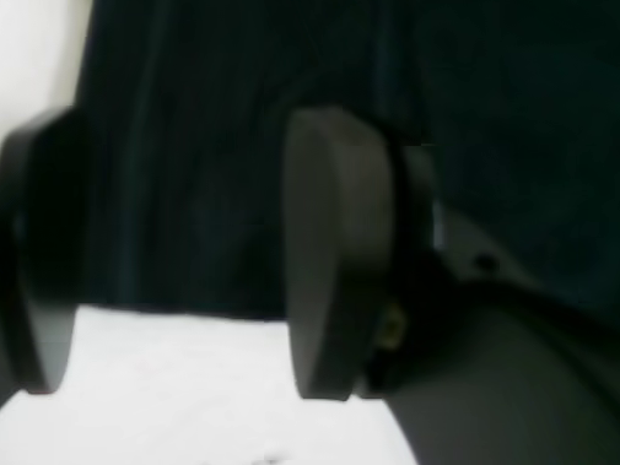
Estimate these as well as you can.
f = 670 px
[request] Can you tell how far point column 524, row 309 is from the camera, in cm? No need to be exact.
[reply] Roughly 8 cm from the viewpoint.
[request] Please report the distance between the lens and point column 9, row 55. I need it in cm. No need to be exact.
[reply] Its depth is about 15 cm.
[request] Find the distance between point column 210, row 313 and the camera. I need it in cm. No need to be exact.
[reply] 15 cm from the camera.
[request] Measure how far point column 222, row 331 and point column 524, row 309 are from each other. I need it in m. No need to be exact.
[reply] Just about 0.09 m.
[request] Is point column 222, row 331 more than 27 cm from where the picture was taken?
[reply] No.
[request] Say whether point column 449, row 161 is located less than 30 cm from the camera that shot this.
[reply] Yes.
